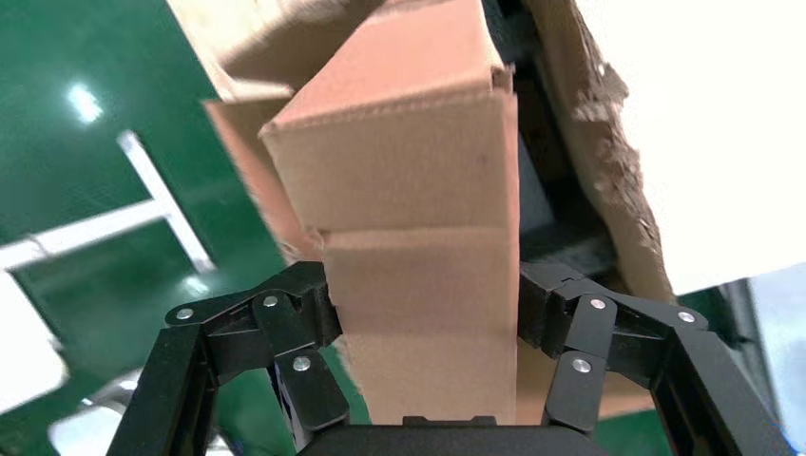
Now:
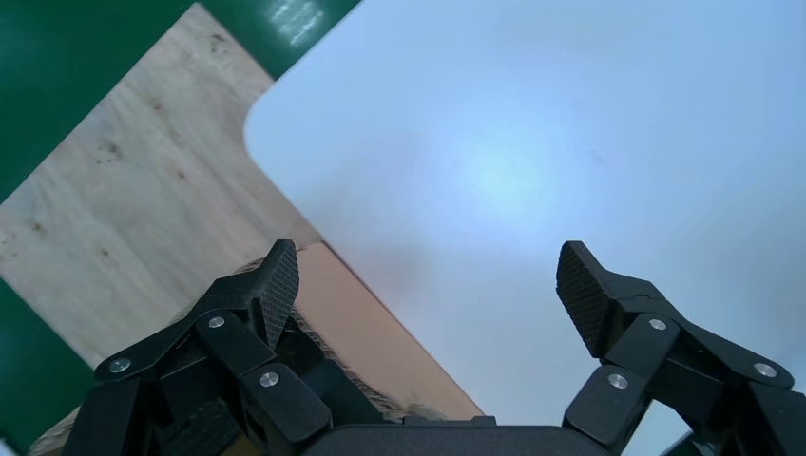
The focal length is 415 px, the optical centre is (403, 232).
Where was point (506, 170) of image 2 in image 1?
out of view
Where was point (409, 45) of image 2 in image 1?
out of view
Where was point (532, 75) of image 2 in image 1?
out of view
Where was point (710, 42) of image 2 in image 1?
out of view
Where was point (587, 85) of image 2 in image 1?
out of view
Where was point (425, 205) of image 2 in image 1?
out of view
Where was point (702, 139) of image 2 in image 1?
out of view
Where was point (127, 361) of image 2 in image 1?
on the gripper
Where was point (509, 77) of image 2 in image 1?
out of view
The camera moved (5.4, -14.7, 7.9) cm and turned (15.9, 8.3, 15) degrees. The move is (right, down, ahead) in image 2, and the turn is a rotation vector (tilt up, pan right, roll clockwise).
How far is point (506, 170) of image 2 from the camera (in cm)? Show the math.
Match in image 1: out of view, so can't triangulate
Depth ≈ 40.6 cm
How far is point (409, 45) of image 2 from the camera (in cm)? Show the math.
Match in image 1: out of view, so can't triangulate
Depth ≈ 38.7 cm
